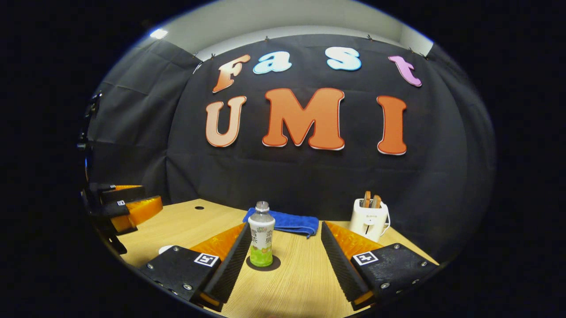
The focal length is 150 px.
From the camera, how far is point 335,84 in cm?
51.6

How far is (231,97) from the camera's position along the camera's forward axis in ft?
2.233

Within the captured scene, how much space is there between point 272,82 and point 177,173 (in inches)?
33.73

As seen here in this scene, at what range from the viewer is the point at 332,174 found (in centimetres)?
53.7

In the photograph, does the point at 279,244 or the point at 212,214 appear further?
the point at 212,214

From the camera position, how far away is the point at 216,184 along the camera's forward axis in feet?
2.313

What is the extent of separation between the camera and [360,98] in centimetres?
48.1

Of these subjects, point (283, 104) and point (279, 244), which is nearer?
point (279, 244)

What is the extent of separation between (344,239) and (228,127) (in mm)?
728

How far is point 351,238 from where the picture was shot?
0.096 metres

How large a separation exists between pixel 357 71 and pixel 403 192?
2.168ft

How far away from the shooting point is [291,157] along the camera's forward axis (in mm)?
584

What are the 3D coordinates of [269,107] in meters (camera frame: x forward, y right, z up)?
(0.607, -0.065, 0.285)

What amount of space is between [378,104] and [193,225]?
3.102ft

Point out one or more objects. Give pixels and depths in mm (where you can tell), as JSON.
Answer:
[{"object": "dark round coaster", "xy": [274, 266], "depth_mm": 287}, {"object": "table", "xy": [300, 283]}]

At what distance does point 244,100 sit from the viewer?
0.646m

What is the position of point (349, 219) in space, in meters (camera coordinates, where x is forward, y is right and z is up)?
(0.530, 0.289, -0.283)
